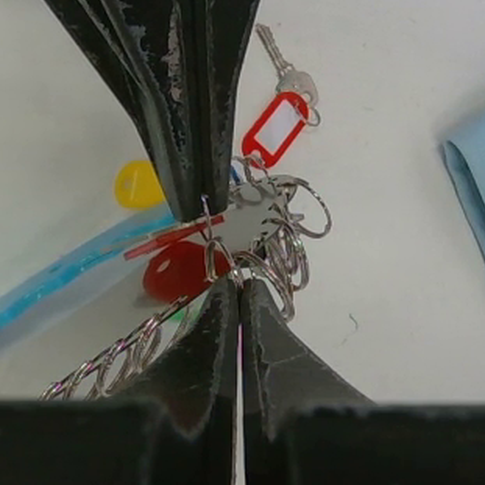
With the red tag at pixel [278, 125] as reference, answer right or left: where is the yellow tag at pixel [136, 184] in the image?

left

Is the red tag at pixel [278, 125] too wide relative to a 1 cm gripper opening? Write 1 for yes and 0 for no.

1

